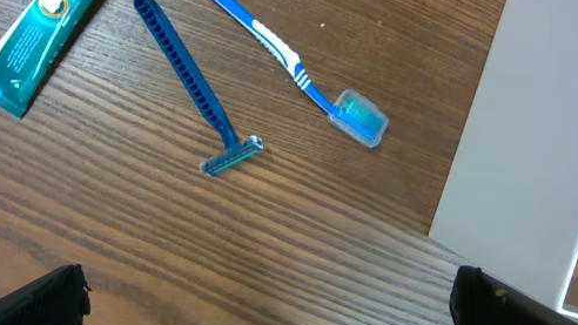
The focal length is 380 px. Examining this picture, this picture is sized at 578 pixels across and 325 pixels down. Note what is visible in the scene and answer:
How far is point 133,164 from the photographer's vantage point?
0.759 feet

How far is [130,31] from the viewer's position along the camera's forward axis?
0.22m

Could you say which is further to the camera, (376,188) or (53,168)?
(376,188)

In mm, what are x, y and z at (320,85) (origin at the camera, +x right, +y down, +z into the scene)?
(20, -50, 246)

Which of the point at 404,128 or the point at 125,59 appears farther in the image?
the point at 404,128

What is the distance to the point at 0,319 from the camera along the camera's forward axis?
6.5 cm

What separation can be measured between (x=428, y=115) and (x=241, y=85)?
12.7 cm

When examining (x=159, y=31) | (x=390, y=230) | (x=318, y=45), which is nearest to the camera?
(x=159, y=31)

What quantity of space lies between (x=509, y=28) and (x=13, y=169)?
0.32 meters

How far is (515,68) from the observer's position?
23.6 cm

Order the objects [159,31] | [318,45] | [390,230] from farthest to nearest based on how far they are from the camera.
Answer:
[390,230], [318,45], [159,31]

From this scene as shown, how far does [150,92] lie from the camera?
22.8 centimetres

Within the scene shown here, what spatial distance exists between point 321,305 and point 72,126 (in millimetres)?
198

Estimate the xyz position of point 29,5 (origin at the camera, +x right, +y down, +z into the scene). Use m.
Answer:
(-0.143, -0.087, 0.199)

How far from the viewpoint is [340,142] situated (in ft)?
0.83

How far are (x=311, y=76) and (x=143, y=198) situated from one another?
131mm

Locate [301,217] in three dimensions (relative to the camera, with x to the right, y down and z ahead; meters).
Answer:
(0.008, 0.036, 0.254)

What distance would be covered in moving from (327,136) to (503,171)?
10.4 centimetres

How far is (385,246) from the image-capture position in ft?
0.88

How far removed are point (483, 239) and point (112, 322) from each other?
0.760ft

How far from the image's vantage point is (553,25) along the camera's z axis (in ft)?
0.71

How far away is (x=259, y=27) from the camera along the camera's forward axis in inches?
8.87
